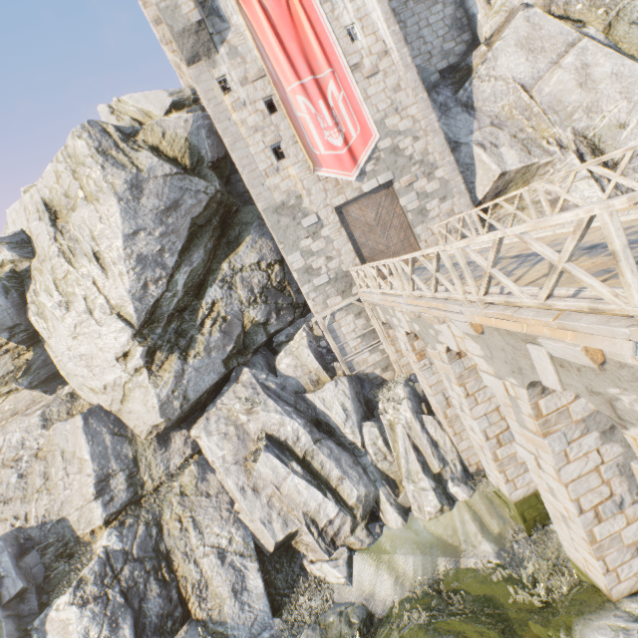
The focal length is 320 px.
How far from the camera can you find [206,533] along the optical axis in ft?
42.2

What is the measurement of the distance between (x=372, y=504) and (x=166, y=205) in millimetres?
15567

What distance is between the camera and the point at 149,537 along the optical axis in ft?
41.8

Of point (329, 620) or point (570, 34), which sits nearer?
point (329, 620)

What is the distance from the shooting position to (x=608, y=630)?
6.20 m

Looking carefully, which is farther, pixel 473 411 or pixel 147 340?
pixel 147 340

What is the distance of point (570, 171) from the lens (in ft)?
24.0

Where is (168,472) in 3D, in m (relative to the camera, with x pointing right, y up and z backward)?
(-6.67, -6.80, -14.17)

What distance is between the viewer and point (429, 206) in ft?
49.0

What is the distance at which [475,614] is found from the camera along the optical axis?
7.75 meters

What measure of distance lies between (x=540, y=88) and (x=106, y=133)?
20.3 meters

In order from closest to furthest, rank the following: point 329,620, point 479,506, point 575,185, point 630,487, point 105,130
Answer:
1. point 630,487
2. point 329,620
3. point 479,506
4. point 575,185
5. point 105,130

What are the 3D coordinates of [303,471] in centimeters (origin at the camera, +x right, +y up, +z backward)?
(-63, -615, -1291)

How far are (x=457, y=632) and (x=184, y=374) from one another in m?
12.3

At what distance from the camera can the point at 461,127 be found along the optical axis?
16109 millimetres

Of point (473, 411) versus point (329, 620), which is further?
point (329, 620)

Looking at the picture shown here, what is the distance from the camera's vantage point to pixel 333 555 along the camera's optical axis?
12.2m

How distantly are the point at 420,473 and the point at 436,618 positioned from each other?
458 centimetres

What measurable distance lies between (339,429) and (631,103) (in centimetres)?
1806

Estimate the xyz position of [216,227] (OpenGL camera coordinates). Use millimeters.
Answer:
(-5100, 4553, -15922)

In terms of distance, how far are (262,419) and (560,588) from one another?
10.5 metres

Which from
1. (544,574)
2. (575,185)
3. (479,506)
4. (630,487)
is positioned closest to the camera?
(630,487)

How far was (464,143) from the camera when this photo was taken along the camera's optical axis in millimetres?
15766
